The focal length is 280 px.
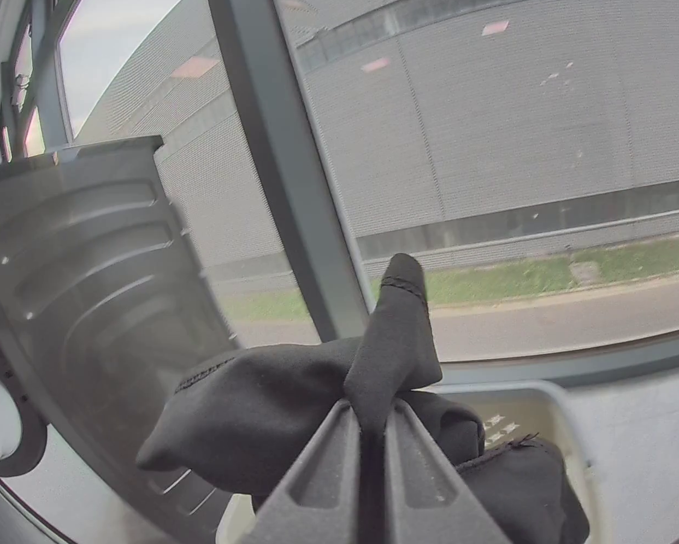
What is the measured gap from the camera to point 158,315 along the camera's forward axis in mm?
490

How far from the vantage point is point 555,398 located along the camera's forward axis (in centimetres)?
26.4

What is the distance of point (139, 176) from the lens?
0.47 metres

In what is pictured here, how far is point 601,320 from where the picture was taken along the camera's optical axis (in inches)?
20.75

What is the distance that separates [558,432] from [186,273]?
2.177ft

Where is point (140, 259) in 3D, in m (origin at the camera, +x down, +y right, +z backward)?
(-0.016, -0.369, -0.469)

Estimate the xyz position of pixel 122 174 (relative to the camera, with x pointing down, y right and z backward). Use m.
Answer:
(-0.170, -0.406, -0.437)

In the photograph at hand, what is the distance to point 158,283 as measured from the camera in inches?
19.60

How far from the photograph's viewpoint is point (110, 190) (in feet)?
1.37

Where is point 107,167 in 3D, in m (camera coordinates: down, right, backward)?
(-0.177, -0.422, -0.410)

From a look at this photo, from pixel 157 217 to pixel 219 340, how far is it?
29.2 cm

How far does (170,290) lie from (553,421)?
2.118 ft

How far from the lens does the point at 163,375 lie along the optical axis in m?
0.48

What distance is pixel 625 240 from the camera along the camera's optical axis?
450 mm

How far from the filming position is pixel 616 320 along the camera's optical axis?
50.4 cm

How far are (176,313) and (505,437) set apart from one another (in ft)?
1.97
